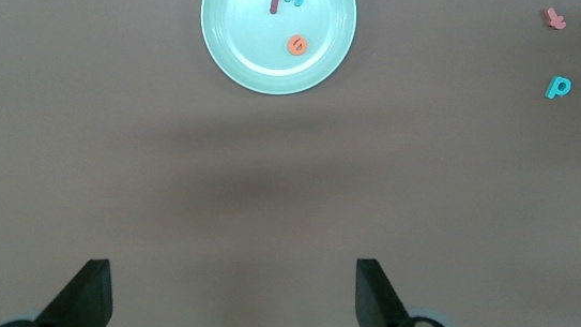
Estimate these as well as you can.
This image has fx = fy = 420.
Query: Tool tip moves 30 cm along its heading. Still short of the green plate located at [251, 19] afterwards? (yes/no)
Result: yes
